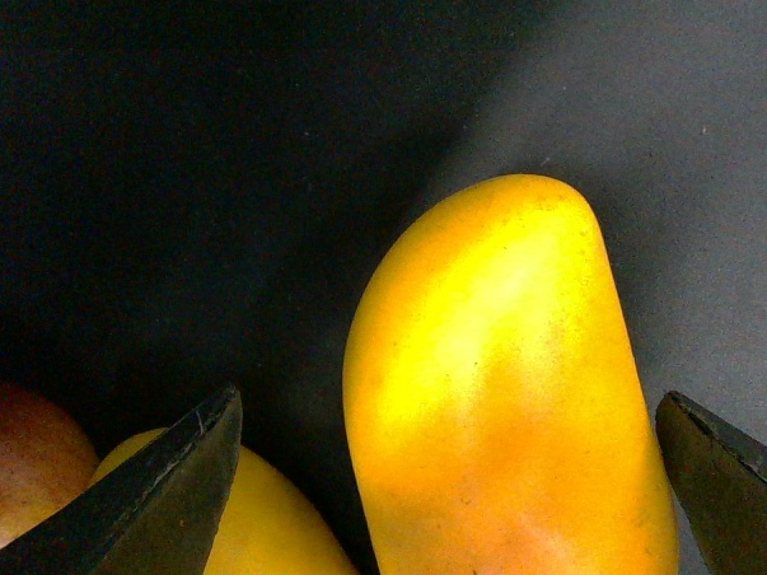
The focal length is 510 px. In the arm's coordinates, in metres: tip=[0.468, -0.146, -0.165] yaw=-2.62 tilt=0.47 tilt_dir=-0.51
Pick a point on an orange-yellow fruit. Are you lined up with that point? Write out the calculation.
Orange-yellow fruit: pixel (510, 468)
Spot straight below the gripper: (447, 407)
Gap right in the picture ≈ 0.014 m
Gap up in the picture ≈ -0.004 m
Picture right, in the arm's axes = (cos(yaw), sin(yaw)) = (cos(-2.62), sin(-2.62)) = (-0.867, -0.498)
Picture up, in the arm's axes = (-sin(yaw), cos(yaw)) = (0.498, -0.867)
Move = gap right · picture right + gap up · picture up = 0.014 · (-0.867, -0.498) + (-0.004) · (0.498, -0.867) = (-0.014, -0.004) m
Target = tip + move = (0.468, -0.146) + (-0.014, -0.004) = (0.454, -0.150) m
Distance to move = √((-0.014)² + (-0.004)²) = 0.015 m
Lined up (within 0.02 m)? 0.015 < 0.02, so yes
